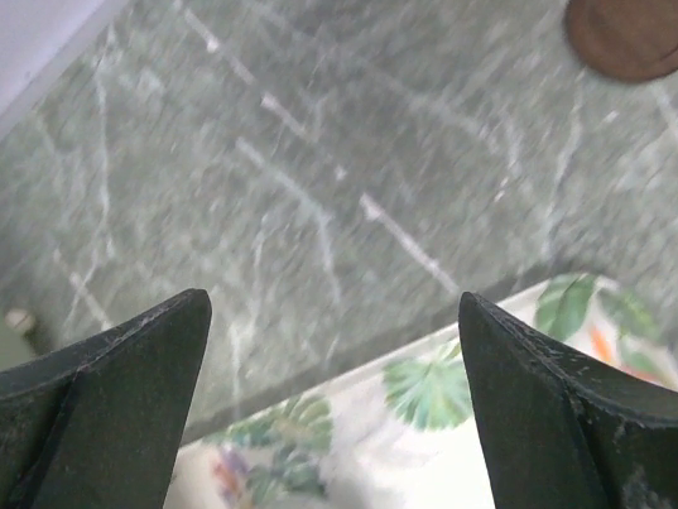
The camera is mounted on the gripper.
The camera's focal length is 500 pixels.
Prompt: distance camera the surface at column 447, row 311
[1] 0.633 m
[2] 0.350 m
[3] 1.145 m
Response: [2]

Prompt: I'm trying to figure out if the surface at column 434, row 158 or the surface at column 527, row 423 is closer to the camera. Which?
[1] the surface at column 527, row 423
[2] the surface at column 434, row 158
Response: [1]

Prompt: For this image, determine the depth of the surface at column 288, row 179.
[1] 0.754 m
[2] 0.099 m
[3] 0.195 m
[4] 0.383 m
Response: [4]

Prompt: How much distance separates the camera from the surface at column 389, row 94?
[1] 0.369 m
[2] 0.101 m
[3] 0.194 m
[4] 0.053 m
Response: [1]

